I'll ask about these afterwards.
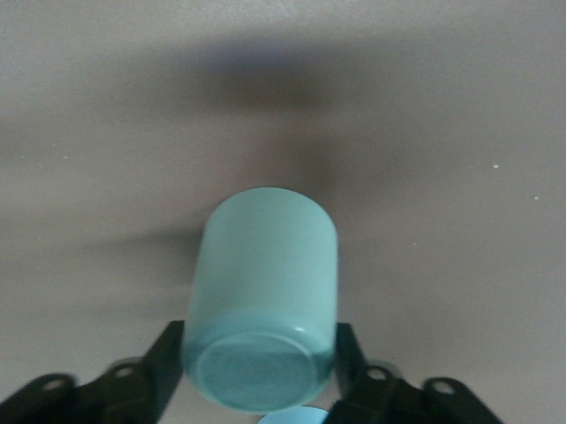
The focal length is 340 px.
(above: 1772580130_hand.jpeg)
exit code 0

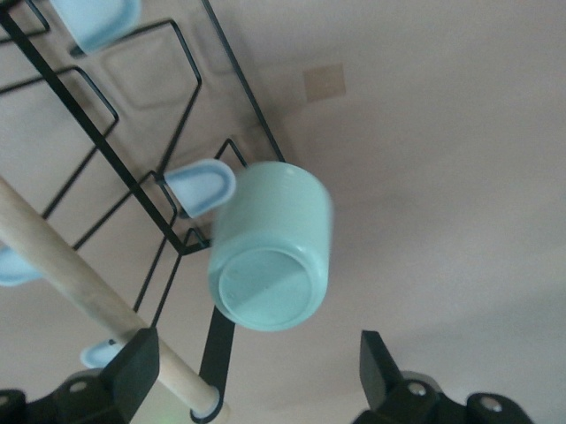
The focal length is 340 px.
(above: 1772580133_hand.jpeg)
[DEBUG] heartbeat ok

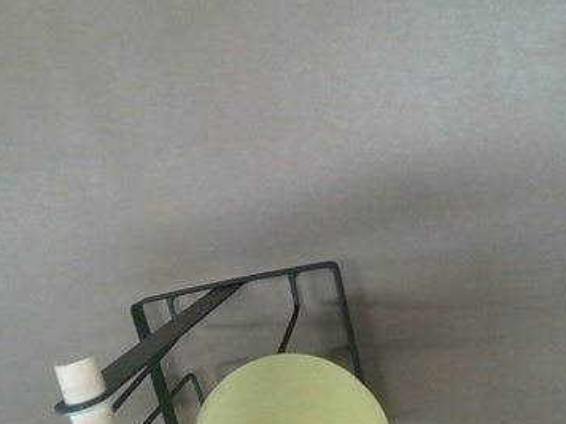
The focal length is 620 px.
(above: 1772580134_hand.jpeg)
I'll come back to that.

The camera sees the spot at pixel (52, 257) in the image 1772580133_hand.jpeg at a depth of one hundred twenty-four millimetres.
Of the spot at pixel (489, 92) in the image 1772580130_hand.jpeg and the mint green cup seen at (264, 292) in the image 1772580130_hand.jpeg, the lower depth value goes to the mint green cup seen at (264, 292) in the image 1772580130_hand.jpeg.
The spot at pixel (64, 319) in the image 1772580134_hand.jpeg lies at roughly four hundred two millimetres from the camera.
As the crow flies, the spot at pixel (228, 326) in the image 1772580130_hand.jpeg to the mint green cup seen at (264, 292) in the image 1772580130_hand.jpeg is seventeen millimetres.
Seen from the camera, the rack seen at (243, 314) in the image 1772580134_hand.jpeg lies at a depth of three hundred seventy-four millimetres.
